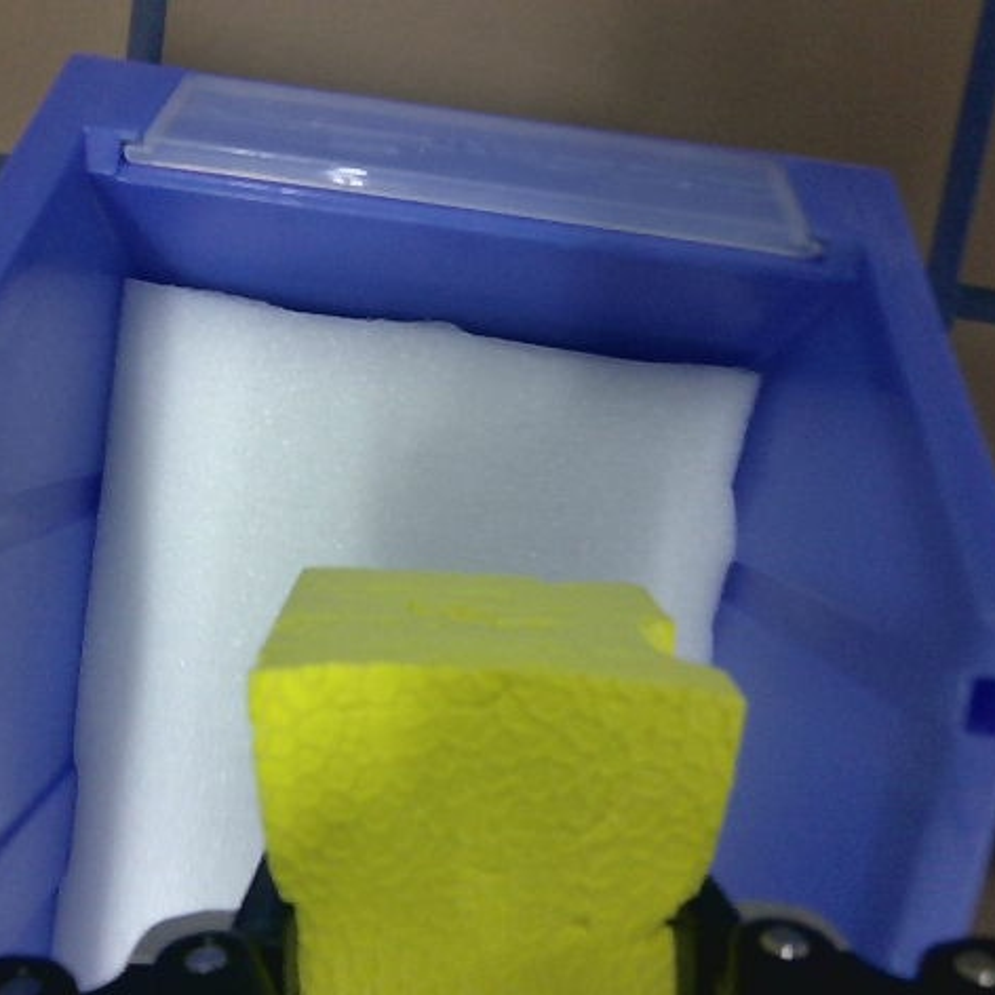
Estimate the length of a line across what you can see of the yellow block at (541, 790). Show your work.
Actual span: about 5.8 cm
Edge pixels: (260, 790), (728, 790)
Apparent span = 728 - 260 = 468 px
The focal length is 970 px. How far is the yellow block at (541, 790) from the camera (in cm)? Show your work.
Distance = focal length * actual span / apparent span = 970 * 5.8 / 468 = 12.0 cm
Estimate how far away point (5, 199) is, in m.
0.199
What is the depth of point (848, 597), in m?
0.201
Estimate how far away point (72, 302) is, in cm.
22.3
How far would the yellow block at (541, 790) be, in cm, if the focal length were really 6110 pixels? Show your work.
Distance = focal length * actual span / apparent span = 6110 * 5.8 / 468 = 75.7 cm
